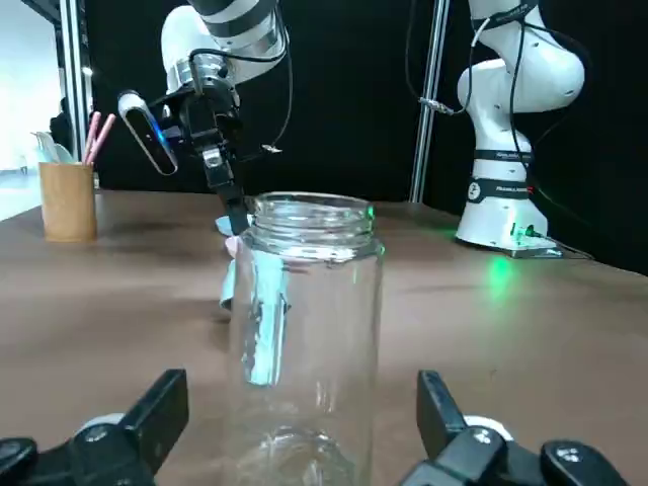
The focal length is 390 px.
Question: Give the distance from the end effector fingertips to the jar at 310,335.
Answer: 0.8 in

